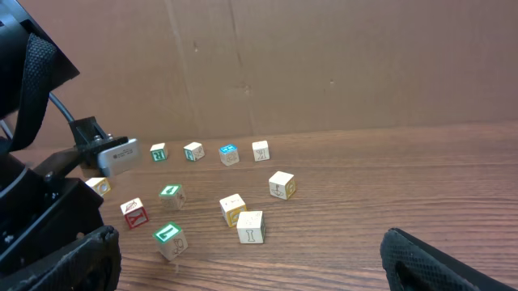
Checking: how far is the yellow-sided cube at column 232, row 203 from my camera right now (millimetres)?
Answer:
373
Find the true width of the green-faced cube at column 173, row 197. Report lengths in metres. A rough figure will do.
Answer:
0.04
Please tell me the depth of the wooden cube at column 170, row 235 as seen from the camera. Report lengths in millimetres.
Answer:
332
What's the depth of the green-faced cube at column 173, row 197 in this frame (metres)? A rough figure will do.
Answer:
0.42
